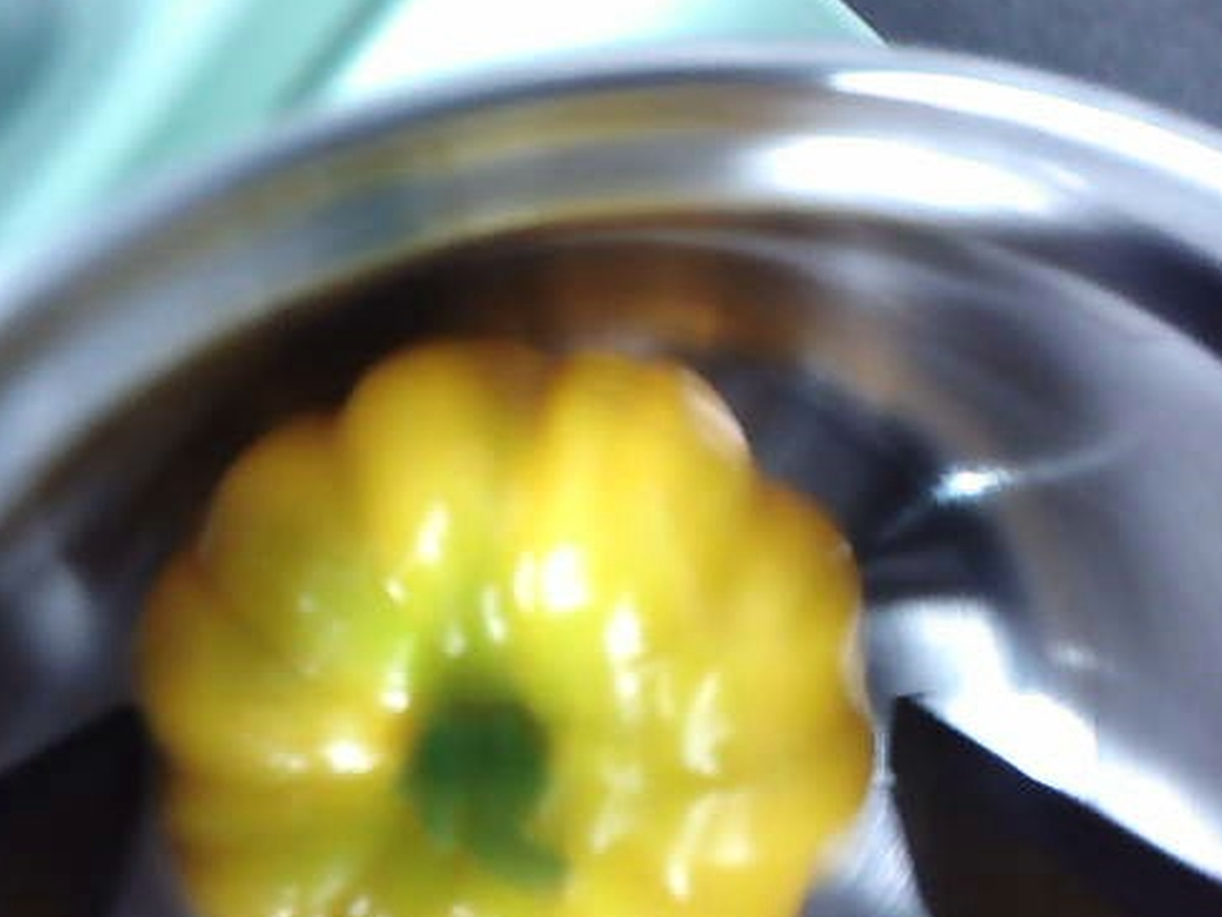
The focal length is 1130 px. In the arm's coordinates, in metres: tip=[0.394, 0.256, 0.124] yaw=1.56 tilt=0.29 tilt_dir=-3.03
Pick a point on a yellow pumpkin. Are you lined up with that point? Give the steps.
Yellow pumpkin: at (510, 699)
Spot straight below the gripper: (523, 740)
Offset right in the image ≈ 0.000 m
Offset up in the image ≈ 0.012 m
Image right, in the arm's axes = (cos(yaw), sin(yaw)) = (cos(1.56), sin(1.56)) = (0.011, 1.000)
Image up, in the arm's axes = (-sin(yaw), cos(yaw)) = (-1.000, 0.011)
Move = offset right * image right + offset up * image up = 0.000 * (0.011, 1.000) + 0.012 * (-1.000, 0.011) = (-0.012, 0.000) m
Goal = tip + move = (0.394, 0.256) + (-0.012, 0.000) = (0.382, 0.256) m
Distance to move = sqrt((-0.012)^2 + 0.000^2) = 0.012 m
Lined up (within 0.02 m)? 0.012 < 0.02, so yes
